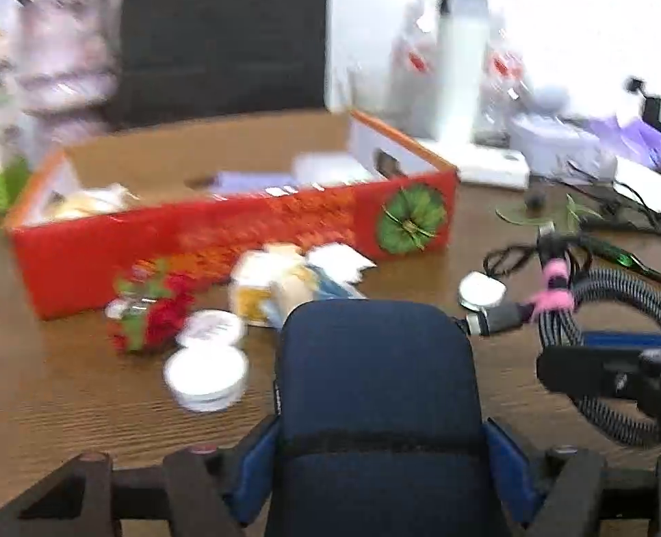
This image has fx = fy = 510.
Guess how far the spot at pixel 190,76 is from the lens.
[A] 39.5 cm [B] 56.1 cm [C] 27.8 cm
B
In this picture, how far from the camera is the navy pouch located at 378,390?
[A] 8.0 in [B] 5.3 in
B
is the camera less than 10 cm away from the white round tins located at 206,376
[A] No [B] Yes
A
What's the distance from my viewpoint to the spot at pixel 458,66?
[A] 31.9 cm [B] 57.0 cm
B
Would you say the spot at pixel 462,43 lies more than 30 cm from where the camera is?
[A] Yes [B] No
A
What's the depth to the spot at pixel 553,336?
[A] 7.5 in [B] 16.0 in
A
